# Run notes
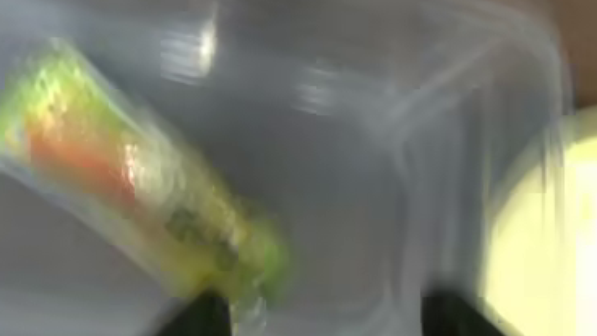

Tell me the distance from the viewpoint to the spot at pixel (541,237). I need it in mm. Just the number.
252
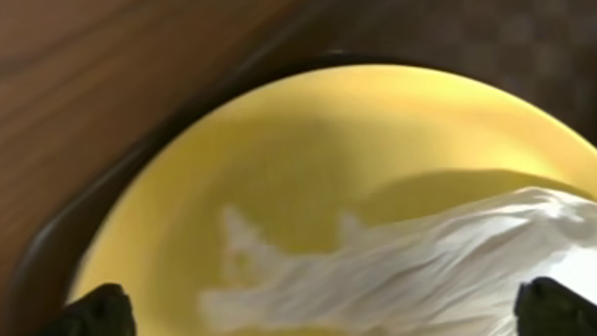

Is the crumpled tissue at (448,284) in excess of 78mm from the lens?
yes
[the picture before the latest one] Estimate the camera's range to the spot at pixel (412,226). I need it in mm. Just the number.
246
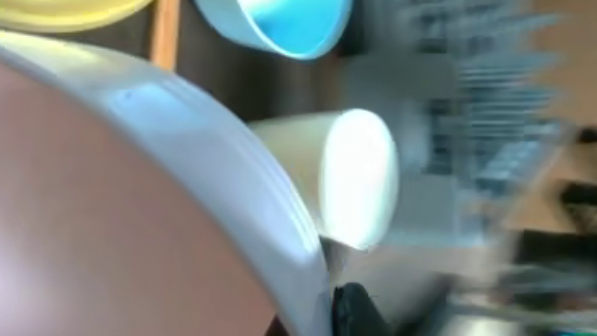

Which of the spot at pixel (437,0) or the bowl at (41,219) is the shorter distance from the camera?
bowl at (41,219)
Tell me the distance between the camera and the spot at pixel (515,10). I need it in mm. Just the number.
744
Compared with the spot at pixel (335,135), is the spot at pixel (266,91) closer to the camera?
no
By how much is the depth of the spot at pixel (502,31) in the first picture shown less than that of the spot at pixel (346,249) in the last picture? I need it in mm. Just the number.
190
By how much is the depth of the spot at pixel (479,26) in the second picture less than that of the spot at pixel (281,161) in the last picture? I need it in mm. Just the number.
102
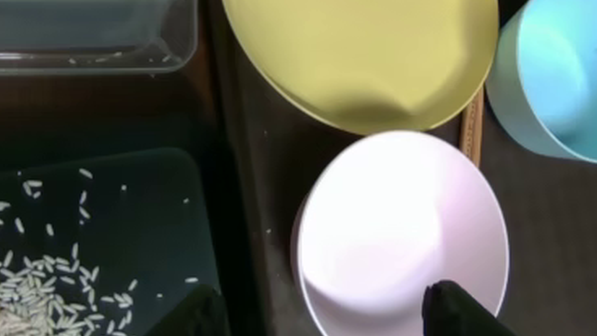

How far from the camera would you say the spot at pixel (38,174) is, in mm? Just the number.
250
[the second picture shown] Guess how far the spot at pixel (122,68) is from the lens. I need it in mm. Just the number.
213
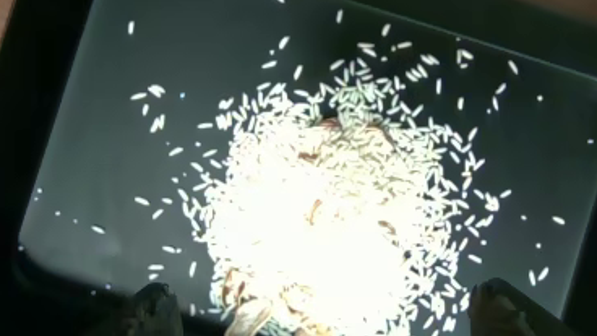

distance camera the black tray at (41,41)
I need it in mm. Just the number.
219
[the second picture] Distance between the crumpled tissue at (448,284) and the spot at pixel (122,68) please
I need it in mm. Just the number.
150
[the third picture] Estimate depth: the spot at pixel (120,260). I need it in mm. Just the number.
119
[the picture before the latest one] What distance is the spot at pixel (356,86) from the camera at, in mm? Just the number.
310
